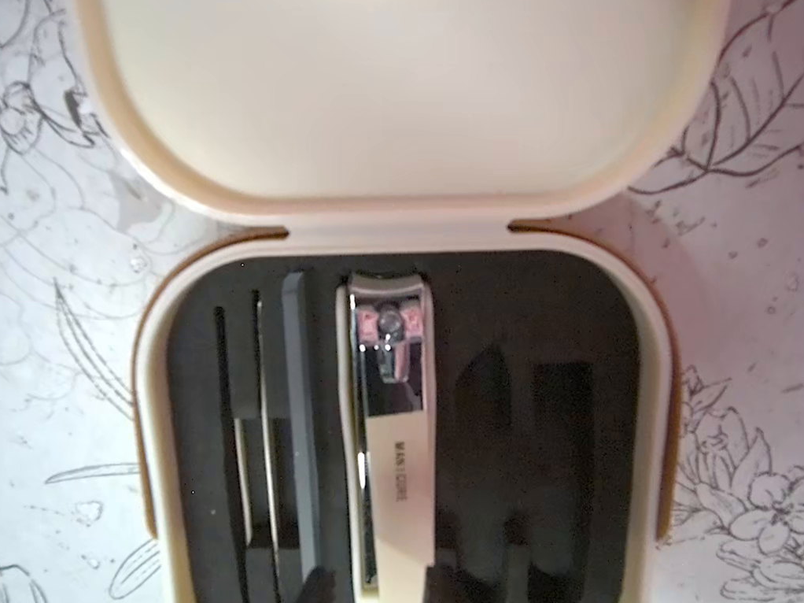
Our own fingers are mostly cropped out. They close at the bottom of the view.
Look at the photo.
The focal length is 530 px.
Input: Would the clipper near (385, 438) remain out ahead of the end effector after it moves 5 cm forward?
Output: Nope
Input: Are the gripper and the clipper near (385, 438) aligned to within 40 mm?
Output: Yep
